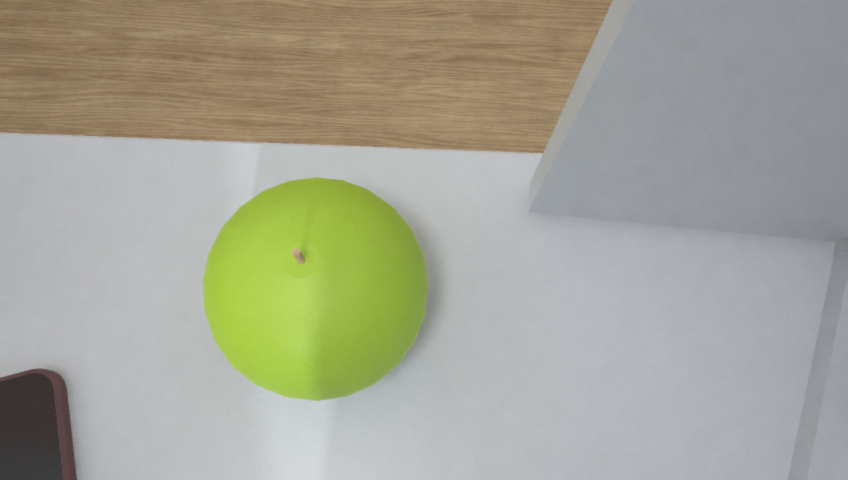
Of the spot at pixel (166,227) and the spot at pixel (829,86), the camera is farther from the spot at pixel (166,227).
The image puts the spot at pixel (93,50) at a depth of 1.032 m.
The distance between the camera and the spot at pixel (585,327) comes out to 0.275 m.
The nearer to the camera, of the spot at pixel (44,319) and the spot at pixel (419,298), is the spot at pixel (419,298).
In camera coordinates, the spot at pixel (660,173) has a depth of 0.236 m.
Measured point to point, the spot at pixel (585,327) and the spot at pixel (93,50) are 1.036 m apart.
